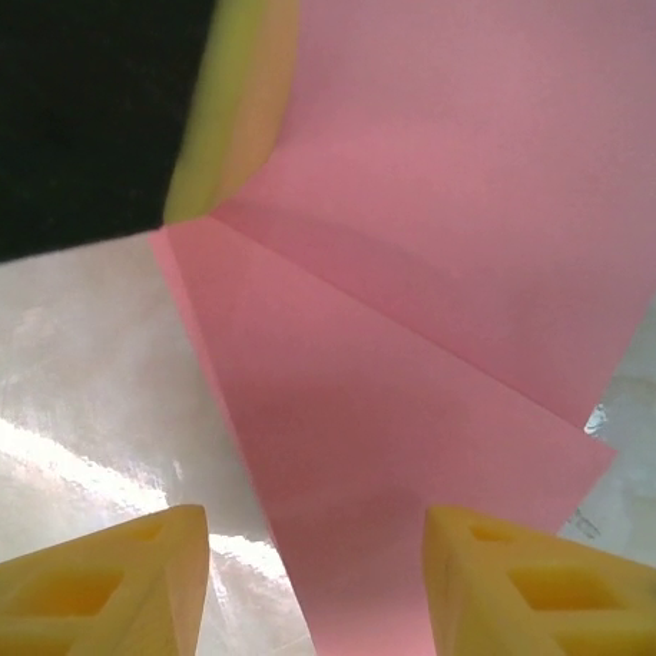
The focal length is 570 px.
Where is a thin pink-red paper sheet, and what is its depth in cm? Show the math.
Pixel: (414, 304)
Opposite edges: (246, 189), (625, 344)
Span in pixels = sqrt((625 - 246)^2 + (344 - 189)^2) = 409 px
Actual span ≈ 8.0 cm
Distance = focal length * actual span / span in pixels = 570 * 8.0 / 409 = 11.1 cm
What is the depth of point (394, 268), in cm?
10.8
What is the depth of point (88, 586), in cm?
7.1
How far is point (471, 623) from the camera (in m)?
0.067
